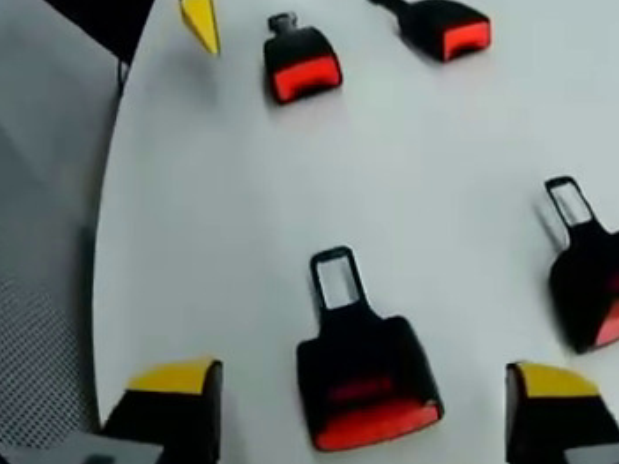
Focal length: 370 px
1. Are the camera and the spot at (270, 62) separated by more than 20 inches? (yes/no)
No.
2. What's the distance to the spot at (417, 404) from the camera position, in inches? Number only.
4.5
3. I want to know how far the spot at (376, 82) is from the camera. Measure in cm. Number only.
24.3
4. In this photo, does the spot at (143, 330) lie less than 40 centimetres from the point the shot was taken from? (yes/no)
Yes.
